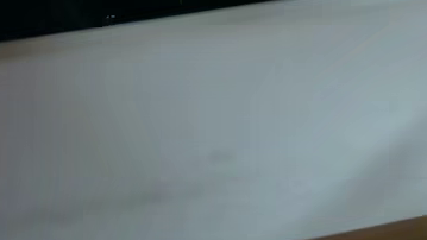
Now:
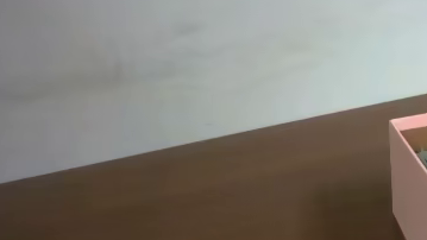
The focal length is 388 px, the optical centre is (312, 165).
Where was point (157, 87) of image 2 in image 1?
[188, 207]
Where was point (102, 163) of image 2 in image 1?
out of view
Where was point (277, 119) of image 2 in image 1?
[297, 236]
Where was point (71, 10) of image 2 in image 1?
[120, 141]
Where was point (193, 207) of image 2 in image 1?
out of view
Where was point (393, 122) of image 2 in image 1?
out of view
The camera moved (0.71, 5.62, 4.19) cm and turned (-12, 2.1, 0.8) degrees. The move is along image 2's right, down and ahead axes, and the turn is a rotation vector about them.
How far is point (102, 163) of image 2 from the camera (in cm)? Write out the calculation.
Same point in image 1: out of view, so can't triangulate
Depth by eye ≈ 60.1 cm
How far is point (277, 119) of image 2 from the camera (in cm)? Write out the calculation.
Same point in image 1: (297, 236)
Lens distortion: small
Corrected for the turn = (297, 236) rotated by (12, -2.1, -0.8) degrees = (283, 154)
Shift in y = 154 - 119 = 35 px
Pixels from centre = 154 - 165 = -11 px
Depth = (focal length × move down - pixels from centre × move ahead) / shift = (388 × 5.62 - (-11) × 4.19) / 35 = (2180.56 - (-46.09)) / 35 = 2226.65 / 35 = 63.6 cm
